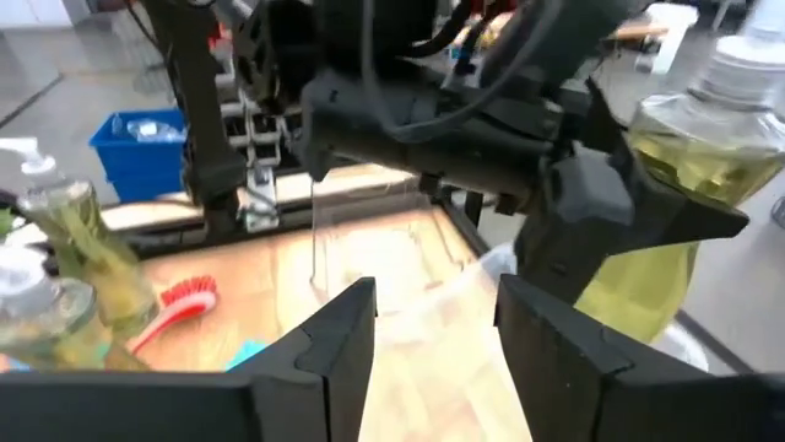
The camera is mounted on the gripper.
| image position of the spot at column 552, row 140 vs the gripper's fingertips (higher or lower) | higher |
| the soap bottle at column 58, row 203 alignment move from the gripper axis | 34.3 centimeters left / 6.1 centimeters down |
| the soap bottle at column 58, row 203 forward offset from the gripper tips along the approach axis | 27.0 centimeters |
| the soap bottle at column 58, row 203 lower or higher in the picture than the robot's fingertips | higher |
